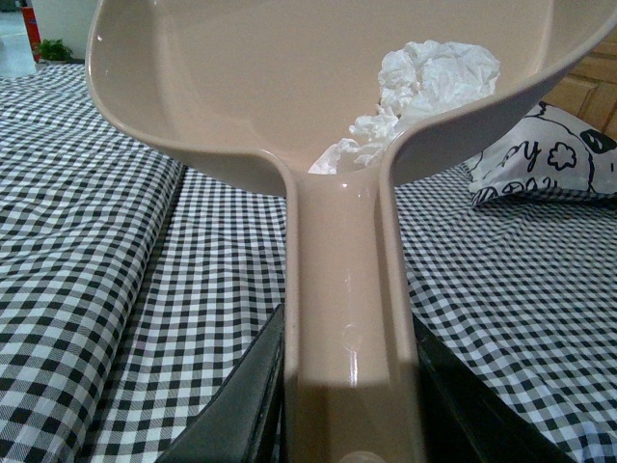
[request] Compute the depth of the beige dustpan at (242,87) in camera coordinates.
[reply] 199 mm.
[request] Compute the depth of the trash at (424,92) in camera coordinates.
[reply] 159 mm.
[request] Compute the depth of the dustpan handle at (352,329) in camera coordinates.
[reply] 88 mm.
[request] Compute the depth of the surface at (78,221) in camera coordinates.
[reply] 503 mm.
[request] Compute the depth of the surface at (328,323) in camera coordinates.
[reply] 89 mm.
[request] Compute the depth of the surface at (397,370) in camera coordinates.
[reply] 77 mm.
